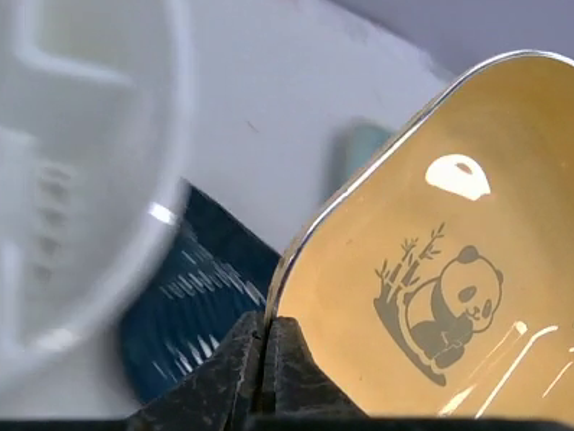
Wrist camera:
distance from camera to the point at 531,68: 205 millimetres
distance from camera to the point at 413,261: 214 millimetres
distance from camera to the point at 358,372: 196 millimetres
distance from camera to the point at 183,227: 436 millimetres
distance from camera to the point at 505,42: 696 millimetres
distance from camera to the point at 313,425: 33 millimetres
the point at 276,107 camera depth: 570 millimetres
